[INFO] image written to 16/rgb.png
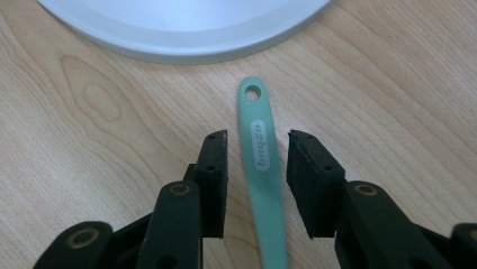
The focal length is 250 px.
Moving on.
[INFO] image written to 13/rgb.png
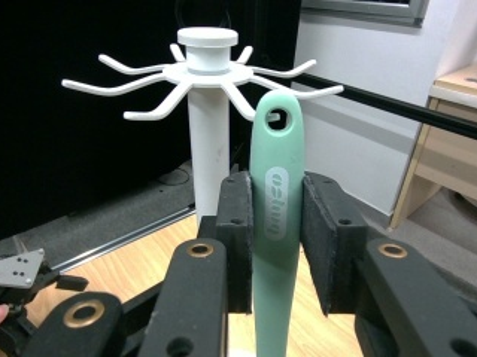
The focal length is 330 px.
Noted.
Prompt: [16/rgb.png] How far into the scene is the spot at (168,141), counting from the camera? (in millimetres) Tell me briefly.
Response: Estimated at 125 mm.

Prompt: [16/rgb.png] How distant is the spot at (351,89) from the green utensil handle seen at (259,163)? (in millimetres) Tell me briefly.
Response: ~63 mm

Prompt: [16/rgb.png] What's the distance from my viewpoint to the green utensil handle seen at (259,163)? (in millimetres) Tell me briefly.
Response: It's about 118 mm away.

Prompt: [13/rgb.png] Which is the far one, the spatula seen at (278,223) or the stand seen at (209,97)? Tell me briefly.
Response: The stand is more distant.

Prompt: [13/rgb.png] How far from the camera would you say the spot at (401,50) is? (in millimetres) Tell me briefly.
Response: Close to 1227 mm.

